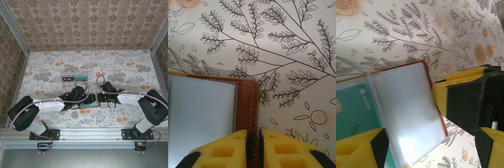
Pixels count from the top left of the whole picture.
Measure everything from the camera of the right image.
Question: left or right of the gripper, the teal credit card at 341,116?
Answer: In the photo, the teal credit card at 341,116 is found to the left of the gripper.

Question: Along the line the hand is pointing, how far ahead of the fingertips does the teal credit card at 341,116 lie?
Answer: The axial distance from the jaws to the teal credit card at 341,116 is 12 millimetres.

